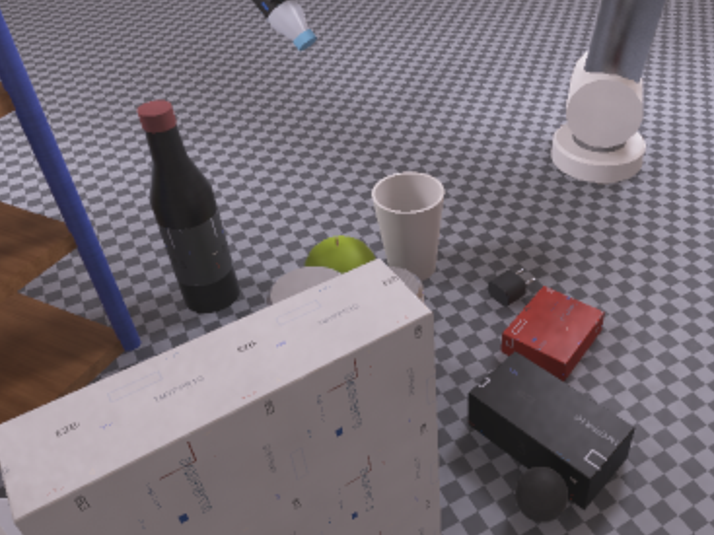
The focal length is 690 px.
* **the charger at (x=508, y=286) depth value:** 73.2 centimetres
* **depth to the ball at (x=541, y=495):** 52.9 centimetres
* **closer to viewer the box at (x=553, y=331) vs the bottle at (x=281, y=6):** The box
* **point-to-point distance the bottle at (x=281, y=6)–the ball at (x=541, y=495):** 70.1 centimetres
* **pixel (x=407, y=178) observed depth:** 77.1 centimetres
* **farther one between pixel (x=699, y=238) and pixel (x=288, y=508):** Pixel (x=699, y=238)
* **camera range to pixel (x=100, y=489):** 31.4 centimetres
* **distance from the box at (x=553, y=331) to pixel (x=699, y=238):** 27.4 centimetres
